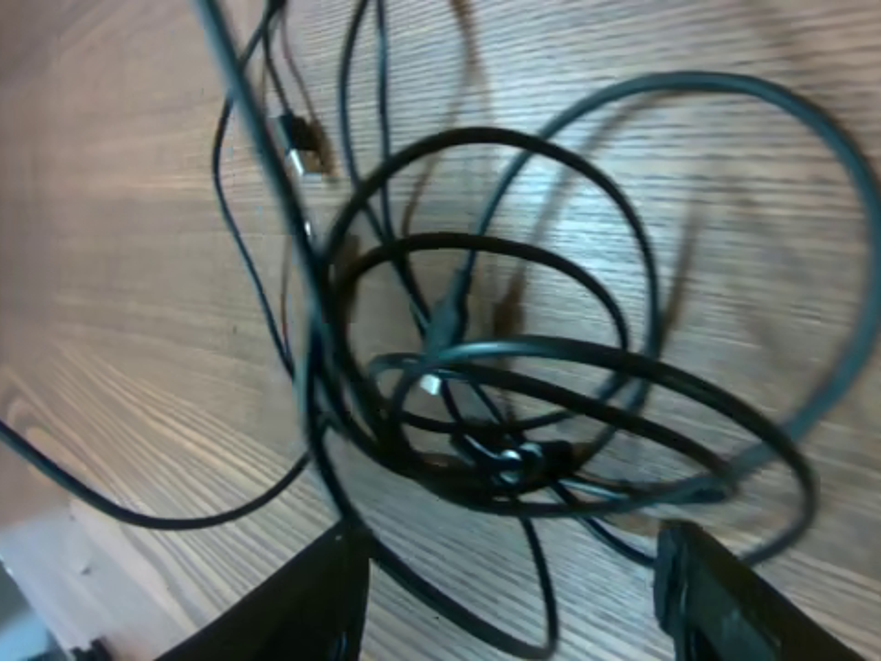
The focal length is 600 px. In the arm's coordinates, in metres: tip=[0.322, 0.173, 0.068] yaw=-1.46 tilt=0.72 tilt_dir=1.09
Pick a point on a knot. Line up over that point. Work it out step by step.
Knot: at (489, 450)
Going straight down, the gripper lands at: (698, 447)
Gap right in the image ≈ -0.069 m
Gap up in the image ≈ -0.010 m
Image right, in the arm's axes = (cos(yaw), sin(yaw)) = (cos(-1.46), sin(-1.46)) = (0.111, -0.994)
Image up, in the arm's axes = (-sin(yaw), cos(yaw)) = (0.994, 0.111)
Move = gap right × image right + gap up × image up = -0.069 × (0.111, -0.994) + (-0.010) × (0.994, 0.111) = (-0.018, 0.067) m
Goal = tip + move = (0.322, 0.173) + (-0.018, 0.067) = (0.304, 0.240) m
Distance to move = √((-0.018)² + 0.067²) = 0.069 m
Lined up before moving (within 0.02 m)? 0.069 ≥ 0.02, so no
